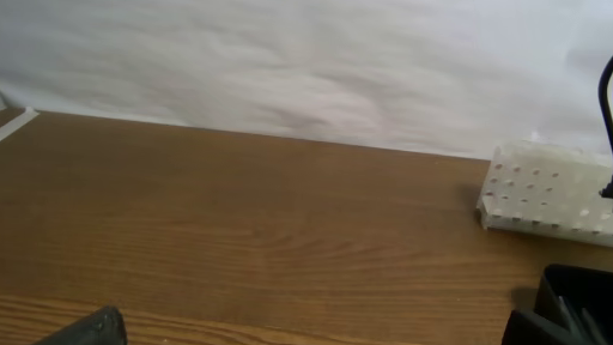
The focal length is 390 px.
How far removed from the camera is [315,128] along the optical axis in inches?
25.12

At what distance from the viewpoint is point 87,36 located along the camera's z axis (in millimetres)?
615

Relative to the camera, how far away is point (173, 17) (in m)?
0.59

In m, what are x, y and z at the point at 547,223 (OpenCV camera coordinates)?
(0.286, 0.060, 0.451)

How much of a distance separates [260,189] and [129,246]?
0.557ft

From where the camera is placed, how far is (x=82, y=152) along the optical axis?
55.4cm

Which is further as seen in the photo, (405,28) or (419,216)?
(405,28)

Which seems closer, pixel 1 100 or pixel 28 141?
pixel 28 141

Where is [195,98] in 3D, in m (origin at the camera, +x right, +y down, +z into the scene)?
(-0.180, -0.119, 0.639)

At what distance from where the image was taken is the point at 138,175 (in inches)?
19.91

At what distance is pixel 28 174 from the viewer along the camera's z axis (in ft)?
1.61

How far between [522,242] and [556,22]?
0.31m

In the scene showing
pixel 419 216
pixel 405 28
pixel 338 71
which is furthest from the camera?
pixel 338 71

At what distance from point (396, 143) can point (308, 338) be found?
15.90 inches

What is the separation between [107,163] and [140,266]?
0.757ft

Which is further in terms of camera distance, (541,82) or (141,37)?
(141,37)

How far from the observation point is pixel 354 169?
56.4 cm

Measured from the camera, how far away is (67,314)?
30.5 centimetres

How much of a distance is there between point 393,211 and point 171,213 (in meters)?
0.26

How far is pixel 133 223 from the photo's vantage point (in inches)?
16.36

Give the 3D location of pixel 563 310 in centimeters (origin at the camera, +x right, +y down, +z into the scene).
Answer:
(20.4, 11.0, 29.9)

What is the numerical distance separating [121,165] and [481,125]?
1.744 ft

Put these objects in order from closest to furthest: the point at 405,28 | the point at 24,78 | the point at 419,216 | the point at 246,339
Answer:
the point at 246,339 → the point at 419,216 → the point at 405,28 → the point at 24,78
